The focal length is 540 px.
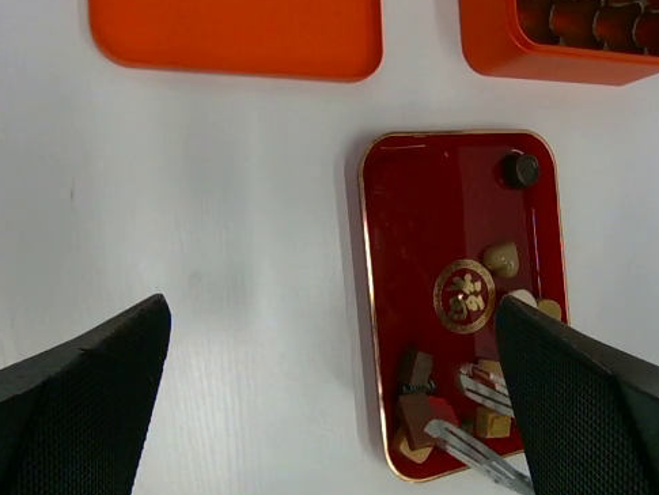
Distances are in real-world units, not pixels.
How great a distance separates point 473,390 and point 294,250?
0.556 ft

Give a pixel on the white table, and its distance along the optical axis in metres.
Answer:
(222, 257), 0.336 metres

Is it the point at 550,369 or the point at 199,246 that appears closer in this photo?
the point at 550,369

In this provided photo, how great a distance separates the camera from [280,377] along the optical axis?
34.8 centimetres

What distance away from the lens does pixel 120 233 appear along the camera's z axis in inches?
12.41

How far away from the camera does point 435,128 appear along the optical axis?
39.1cm

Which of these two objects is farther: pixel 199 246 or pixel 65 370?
pixel 199 246

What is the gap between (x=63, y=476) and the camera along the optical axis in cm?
9.3

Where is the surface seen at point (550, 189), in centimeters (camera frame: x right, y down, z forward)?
(17.2, -4.5, 40.8)

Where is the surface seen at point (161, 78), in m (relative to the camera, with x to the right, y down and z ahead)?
(-0.102, -0.103, 0.324)

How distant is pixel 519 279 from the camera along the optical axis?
1.350 ft

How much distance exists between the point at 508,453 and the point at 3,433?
378 mm

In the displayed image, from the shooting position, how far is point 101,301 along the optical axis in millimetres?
311

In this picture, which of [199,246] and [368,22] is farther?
[368,22]

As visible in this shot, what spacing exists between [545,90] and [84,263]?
36.5 cm

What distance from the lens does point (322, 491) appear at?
1.172 feet

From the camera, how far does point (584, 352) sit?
0.101m

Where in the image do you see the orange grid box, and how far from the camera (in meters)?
(574, 59), 0.376 meters

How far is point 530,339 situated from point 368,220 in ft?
0.813
